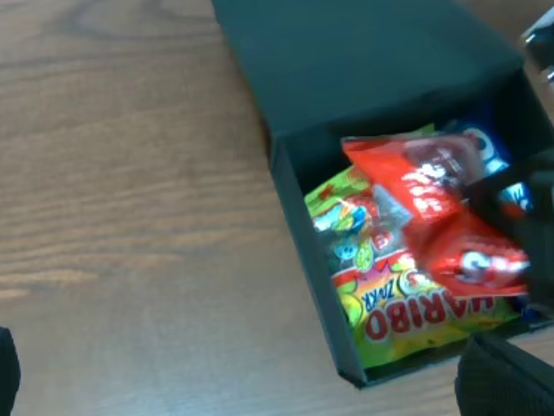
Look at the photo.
how far till the fingertips are even with the box seen at <369, 58>
A rough figure will do. 0.33 m.
gripper has to go left to reach the box seen at <369, 58>? Write 1 for yes and 0 for no. 0
